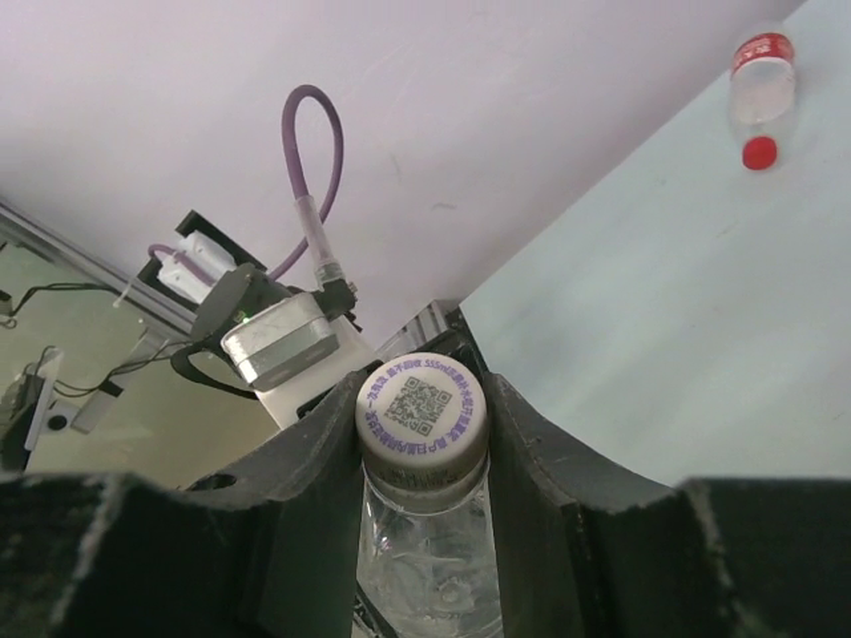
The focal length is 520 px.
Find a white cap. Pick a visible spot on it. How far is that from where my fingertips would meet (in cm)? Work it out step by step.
Where the fingertips would meet: pixel (427, 381), depth ≈ 14.9 cm
White cap: pixel (423, 408), depth ≈ 11.8 cm
Forward = object depth - fingertip depth = 11.8 - 14.9 = -3.1 cm
Right of the fingertips ≈ -0.1 cm
Down from the fingertips ≈ 0.3 cm
Distance = √(forward² + right² + down²) = √((-3.1)² + (-0.1)² + 0.3²) = 3.1 cm
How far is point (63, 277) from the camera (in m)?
0.736
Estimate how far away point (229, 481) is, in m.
0.073
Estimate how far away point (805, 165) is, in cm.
53.4
